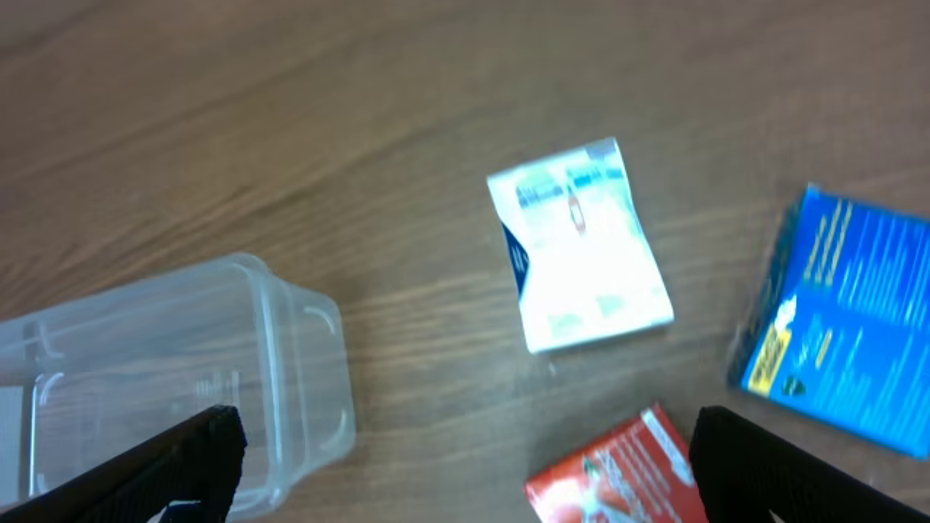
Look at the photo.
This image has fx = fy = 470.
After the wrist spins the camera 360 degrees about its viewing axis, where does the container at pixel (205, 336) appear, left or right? Left
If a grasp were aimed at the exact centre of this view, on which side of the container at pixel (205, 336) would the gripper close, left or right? Right
